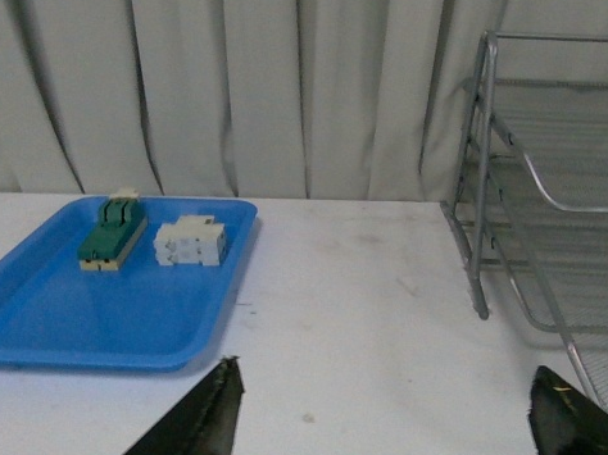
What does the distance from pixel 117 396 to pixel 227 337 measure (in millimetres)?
117

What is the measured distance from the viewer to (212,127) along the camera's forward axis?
722 millimetres

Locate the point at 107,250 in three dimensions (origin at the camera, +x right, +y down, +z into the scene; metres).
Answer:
(-0.228, 0.027, 0.605)

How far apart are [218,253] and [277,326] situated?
13.2cm

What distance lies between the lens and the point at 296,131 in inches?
28.35

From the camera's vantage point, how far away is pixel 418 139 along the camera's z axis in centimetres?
71.2

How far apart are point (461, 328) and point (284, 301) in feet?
0.63

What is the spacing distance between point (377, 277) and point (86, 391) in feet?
1.08

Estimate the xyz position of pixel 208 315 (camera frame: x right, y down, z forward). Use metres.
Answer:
(-0.091, 0.085, 0.493)

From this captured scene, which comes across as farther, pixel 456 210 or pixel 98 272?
pixel 456 210

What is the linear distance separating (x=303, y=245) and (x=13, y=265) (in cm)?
33.7

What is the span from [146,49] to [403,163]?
0.37 m

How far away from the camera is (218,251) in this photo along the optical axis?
2.007ft

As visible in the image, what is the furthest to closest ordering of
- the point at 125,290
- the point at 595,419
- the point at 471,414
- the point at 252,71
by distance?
the point at 252,71 > the point at 125,290 > the point at 471,414 > the point at 595,419

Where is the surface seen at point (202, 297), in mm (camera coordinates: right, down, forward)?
(-111, 78, 564)

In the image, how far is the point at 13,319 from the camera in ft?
1.78

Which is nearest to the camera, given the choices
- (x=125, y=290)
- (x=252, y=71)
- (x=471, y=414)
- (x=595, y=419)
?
(x=595, y=419)

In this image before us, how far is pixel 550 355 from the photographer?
47.6 cm

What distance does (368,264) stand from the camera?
0.63 meters

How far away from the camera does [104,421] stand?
0.42 metres

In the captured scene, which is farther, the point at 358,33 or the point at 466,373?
the point at 358,33

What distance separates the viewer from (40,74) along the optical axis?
712 mm
